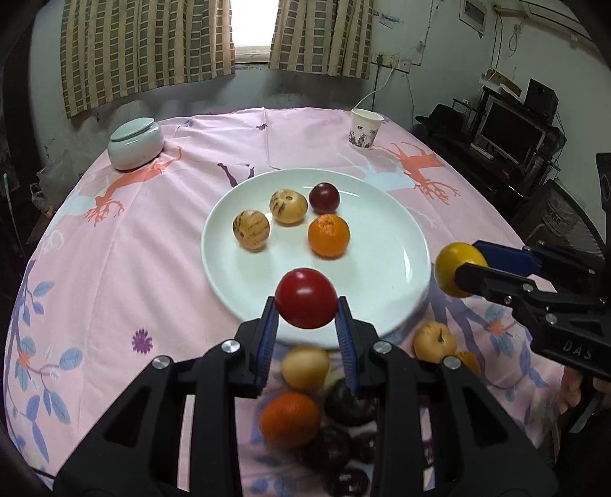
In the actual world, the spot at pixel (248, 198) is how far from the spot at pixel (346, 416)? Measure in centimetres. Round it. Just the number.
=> 27
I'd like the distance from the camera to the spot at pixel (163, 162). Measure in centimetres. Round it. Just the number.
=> 39
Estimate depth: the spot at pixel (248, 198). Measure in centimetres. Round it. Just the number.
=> 30
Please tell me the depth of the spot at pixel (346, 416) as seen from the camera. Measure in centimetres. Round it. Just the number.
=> 14
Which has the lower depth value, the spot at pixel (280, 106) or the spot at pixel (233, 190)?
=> spot at pixel (233, 190)
